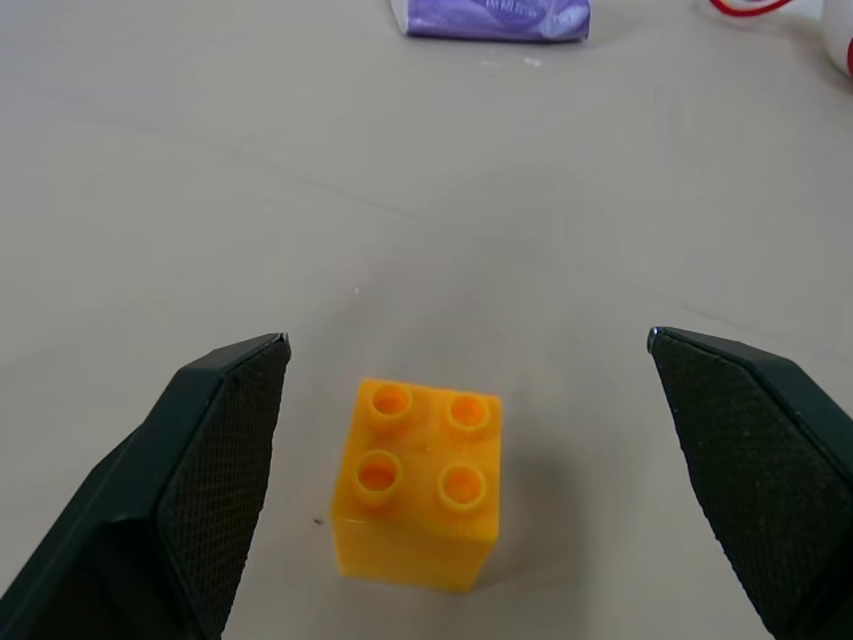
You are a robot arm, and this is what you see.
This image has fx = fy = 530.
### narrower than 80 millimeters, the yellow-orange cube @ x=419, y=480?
yes

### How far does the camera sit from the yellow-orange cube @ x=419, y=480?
about 109 millimeters

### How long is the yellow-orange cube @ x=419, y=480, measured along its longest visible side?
about 47 millimeters

